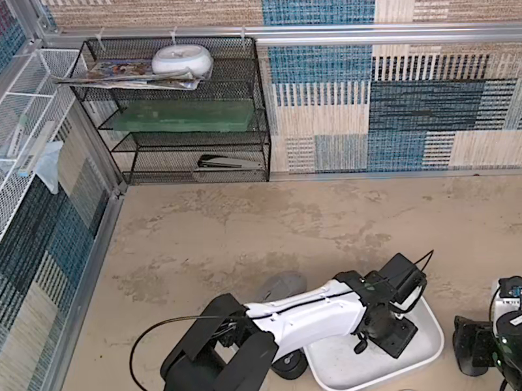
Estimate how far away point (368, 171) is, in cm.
126.3
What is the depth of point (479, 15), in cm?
95.6
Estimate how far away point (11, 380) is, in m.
0.863
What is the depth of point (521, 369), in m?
0.665
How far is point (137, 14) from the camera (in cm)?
93.2
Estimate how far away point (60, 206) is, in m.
1.035
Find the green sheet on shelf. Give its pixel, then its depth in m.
(132, 116), 1.013 m
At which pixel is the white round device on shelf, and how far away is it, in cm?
(173, 60), 90.8 cm
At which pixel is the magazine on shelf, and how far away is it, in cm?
(129, 72), 93.6 cm
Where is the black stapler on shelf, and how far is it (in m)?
(205, 159), 1.123 m
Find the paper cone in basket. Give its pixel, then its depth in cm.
(46, 156), 80.1 cm
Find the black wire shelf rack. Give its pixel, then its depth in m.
(192, 108), 1.122 m
